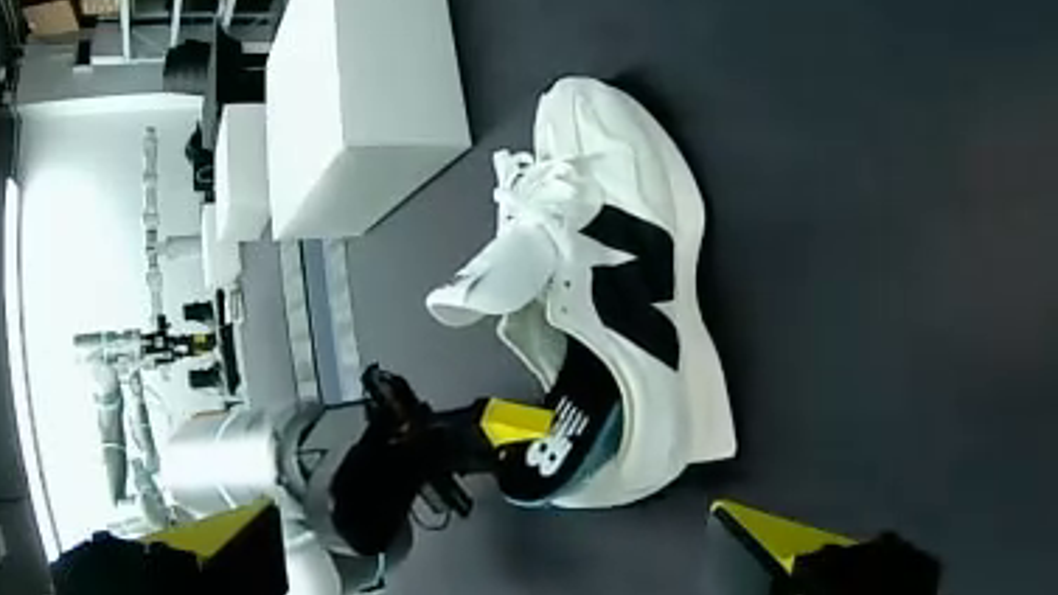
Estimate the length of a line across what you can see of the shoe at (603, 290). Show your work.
True size ≈ 16.4 cm
Opposite edges: (434, 313), (695, 278)
Size in the image = √((695 - 434)² + (313 - 278)²) = 263 px
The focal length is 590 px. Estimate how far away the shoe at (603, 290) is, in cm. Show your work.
Depth = focal length × true size / size in the image = 590 × 16.4 / 263 = 36.8 cm
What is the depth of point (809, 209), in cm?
29.6
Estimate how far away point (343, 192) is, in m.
0.662
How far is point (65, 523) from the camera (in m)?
3.569
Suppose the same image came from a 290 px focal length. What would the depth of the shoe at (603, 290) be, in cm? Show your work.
Depth = focal length × true size / size in the image = 290 × 16.4 / 263 = 18.1 cm
